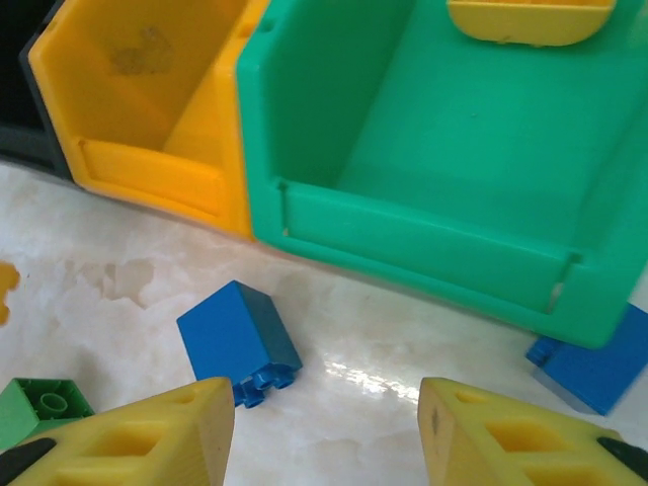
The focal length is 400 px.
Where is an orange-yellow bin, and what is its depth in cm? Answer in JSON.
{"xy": [136, 78], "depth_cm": 21.4}
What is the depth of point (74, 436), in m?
0.06
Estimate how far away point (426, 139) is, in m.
0.19
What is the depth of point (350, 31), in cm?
16.0
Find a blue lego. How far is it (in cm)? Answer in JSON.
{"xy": [235, 336], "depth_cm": 15.6}
